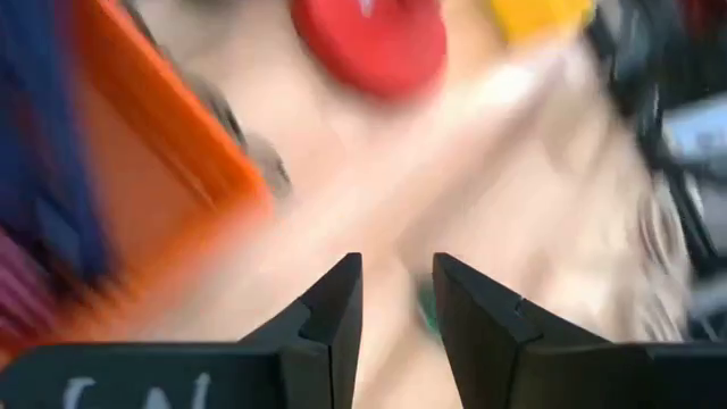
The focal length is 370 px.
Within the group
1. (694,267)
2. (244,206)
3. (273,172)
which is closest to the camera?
(244,206)

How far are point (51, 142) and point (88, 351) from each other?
0.148m

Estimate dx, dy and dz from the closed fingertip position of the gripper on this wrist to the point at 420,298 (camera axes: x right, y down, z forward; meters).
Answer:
(0.033, 0.053, 0.185)

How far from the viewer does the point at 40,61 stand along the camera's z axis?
13.2cm

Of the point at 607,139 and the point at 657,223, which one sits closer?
the point at 607,139

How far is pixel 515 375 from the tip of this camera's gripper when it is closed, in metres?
0.052

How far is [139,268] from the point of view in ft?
0.613

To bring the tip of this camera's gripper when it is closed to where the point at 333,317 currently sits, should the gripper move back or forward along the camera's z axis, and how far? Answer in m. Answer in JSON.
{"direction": "back", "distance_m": 0.042}

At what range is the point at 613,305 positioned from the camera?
0.473 meters

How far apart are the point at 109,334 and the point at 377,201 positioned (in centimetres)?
18.6

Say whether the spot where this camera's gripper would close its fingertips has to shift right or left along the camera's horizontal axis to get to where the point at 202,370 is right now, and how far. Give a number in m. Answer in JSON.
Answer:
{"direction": "left", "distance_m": 0.026}

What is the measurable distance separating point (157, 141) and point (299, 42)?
132mm

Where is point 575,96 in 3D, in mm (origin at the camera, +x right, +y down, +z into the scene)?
(297, -159, 519)

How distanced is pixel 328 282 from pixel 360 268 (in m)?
0.015

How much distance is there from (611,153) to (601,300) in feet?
0.768

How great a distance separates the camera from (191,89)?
0.730 ft

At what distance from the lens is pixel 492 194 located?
371mm

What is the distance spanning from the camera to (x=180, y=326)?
197 millimetres

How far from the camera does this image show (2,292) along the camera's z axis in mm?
156

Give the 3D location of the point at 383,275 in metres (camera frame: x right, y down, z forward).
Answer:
(0.013, 0.051, 0.278)

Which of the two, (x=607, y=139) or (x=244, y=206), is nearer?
(x=244, y=206)

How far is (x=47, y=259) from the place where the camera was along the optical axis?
0.536ft

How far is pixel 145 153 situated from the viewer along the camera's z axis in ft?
0.640

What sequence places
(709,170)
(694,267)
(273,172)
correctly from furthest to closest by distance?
1. (694,267)
2. (709,170)
3. (273,172)

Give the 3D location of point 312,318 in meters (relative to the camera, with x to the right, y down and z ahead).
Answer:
(-0.010, 0.020, 0.067)

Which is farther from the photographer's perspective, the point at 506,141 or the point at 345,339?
the point at 506,141

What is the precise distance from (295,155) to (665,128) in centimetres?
64.4
